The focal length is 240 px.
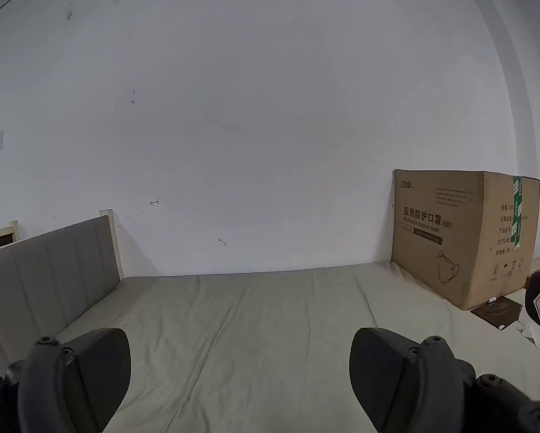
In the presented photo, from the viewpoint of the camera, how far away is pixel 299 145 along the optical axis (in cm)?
111.7

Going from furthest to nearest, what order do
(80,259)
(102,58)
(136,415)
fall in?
(102,58)
(80,259)
(136,415)

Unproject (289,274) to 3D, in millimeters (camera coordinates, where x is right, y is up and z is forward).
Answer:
(95, -274, 1122)

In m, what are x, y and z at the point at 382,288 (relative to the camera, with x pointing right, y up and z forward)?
(0.483, -0.294, 0.922)

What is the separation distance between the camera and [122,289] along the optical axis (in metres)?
0.953

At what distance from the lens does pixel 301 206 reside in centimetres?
116.4

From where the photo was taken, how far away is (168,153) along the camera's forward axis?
106.7cm

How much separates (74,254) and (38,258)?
0.198m

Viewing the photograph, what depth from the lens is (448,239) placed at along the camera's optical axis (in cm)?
79.4

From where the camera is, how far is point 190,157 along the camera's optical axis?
1081 mm

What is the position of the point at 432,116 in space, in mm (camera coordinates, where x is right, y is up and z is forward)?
(967, 579, 1137)

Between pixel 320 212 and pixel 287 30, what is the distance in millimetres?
965

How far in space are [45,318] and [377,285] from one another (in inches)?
50.89

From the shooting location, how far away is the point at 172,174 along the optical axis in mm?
1085

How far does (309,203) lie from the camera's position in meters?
1.165

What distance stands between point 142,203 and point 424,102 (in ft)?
5.441

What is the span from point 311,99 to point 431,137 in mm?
750

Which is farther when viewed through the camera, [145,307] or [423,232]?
[423,232]

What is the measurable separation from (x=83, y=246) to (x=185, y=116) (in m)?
0.765

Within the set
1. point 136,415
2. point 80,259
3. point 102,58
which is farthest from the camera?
point 102,58

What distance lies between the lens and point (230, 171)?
43.66 inches

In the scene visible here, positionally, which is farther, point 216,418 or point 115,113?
point 115,113

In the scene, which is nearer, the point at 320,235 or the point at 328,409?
the point at 328,409
